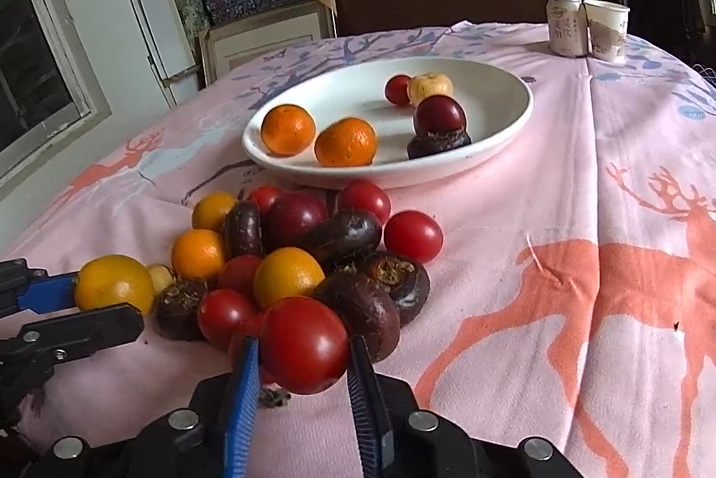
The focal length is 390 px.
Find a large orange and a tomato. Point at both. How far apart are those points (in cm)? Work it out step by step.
Large orange: pixel (349, 143), depth: about 25.7 cm
Tomato: pixel (412, 234), depth: about 19.1 cm
Gap in the image plane: about 6.9 cm
Depth gap = 25.7 - 19.1 = 6.6 cm
Straight-line distance = sqrt(gap in the image plane^2 + depth gap^2) = sqrt(6.9^2 + 6.6^2) = 9.5 cm
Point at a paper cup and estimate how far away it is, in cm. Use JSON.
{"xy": [600, 24], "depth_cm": 34.8}
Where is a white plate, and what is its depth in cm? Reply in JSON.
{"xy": [495, 100], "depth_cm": 30.2}
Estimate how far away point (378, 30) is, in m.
1.230
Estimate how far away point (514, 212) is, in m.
0.209
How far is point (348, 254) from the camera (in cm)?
18.9
